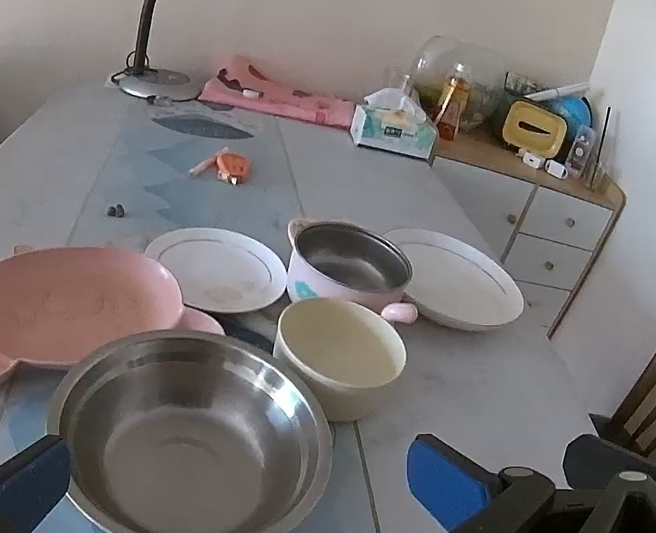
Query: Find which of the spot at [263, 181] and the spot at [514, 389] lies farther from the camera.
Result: The spot at [263, 181]
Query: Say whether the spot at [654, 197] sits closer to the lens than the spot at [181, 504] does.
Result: No
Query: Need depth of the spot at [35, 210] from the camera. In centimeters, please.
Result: 59.6 cm
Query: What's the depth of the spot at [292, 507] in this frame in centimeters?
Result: 31.1 cm
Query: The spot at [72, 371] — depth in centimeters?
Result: 34.0 cm
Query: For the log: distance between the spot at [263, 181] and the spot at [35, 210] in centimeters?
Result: 35.9 cm
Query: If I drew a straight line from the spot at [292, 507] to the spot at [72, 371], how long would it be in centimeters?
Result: 18.3 cm
